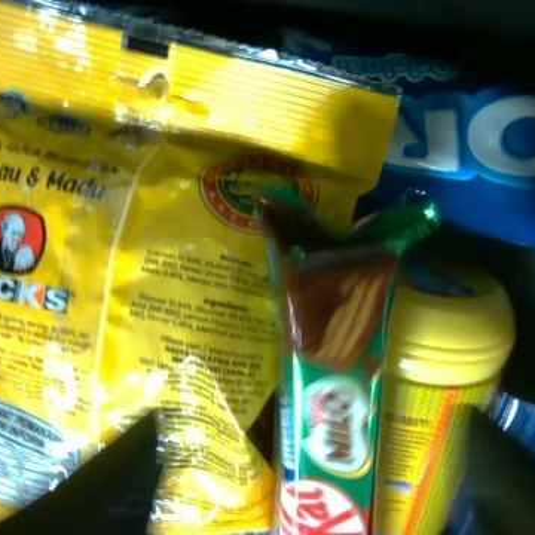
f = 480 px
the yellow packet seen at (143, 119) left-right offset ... Left: 43 millimetres.
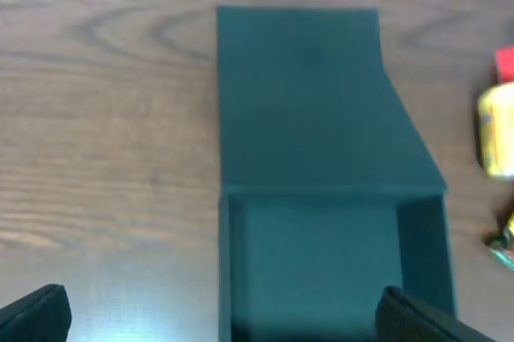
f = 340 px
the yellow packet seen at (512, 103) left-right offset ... Right: 307 millimetres.
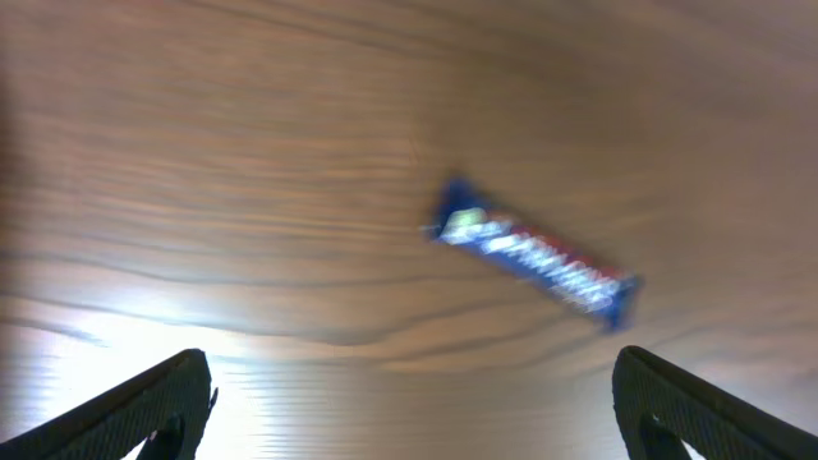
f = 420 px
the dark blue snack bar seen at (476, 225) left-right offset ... Right: 40 millimetres.
